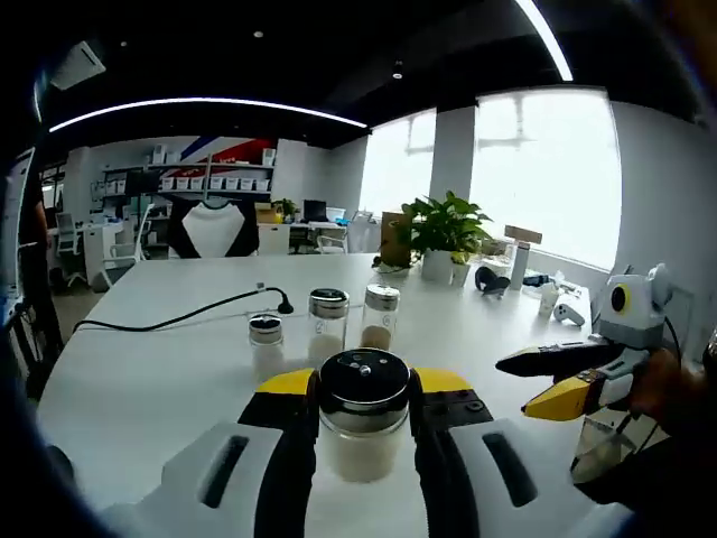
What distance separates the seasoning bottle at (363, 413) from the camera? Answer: 3.4 inches.
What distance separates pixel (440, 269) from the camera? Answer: 35.4 inches.
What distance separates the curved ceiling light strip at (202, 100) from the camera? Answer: 83.2 inches.
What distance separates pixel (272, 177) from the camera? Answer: 174.7 inches.
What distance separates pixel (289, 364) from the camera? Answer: 13.1 inches.
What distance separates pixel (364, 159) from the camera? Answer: 162.7 inches.
